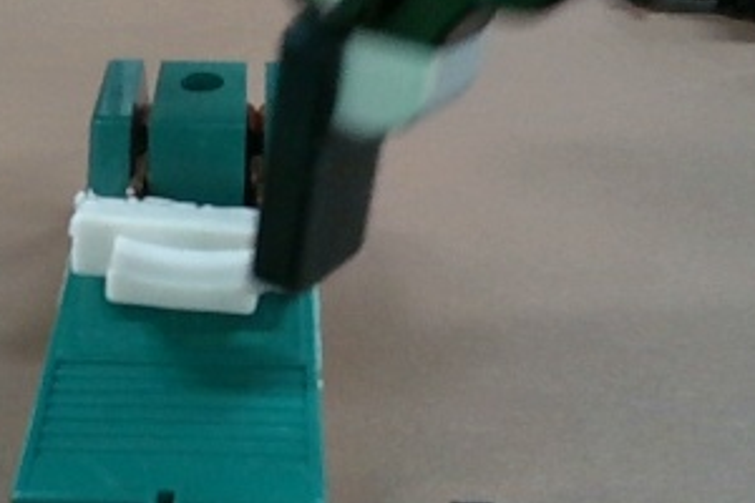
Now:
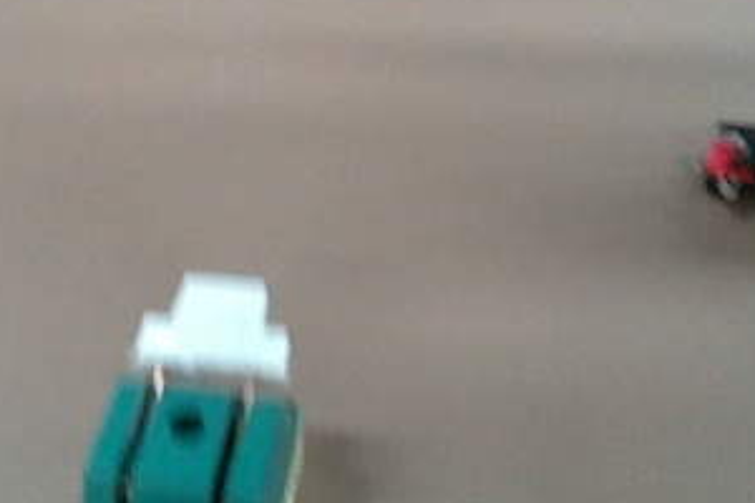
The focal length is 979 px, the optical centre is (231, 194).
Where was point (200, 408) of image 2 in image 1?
[214, 71]
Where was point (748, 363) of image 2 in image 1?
[717, 106]
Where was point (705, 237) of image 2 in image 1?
[642, 31]
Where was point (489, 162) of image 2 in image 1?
out of view
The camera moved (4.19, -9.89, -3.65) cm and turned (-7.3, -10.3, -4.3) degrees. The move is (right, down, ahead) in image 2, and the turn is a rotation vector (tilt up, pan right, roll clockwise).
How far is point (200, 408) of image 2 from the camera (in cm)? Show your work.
Match in image 1: (214, 71)
Lens distortion: small
Corrected for the turn = (214, 71) rotated by (7.3, 10.3, 4.3) degrees = (408, -56)
Shift in y = -56 - 408 = -464 px
Pixels from centre = -56 - 194 = -250 px
Depth = (focal length * move down - pixels from centre * move ahead) / shift = (979 * (-9.89) - (-250) * (-3.65)) / (-464) = (-9682.31 - 912.5) / (-464) = -10594.81 / (-464) = 22.8 cm
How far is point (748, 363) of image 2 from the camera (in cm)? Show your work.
Match in image 1: (717, 106)
Lens distortion: small
Corrected for the turn = (717, 106) rotated by (7.3, 10.3, 4.3) degrees = (985, 9)
Shift in y = 9 - 363 = -354 px
Pixels from centre = 9 - 194 = -185 px
Depth = (focal length * move down - pixels from centre * move ahead) / shift = (979 * (-9.89) - (-185) * (-3.65)) / (-354) = (-9682.31 - 675.25) / (-354) = -10357.56 / (-354) = 29.3 cm
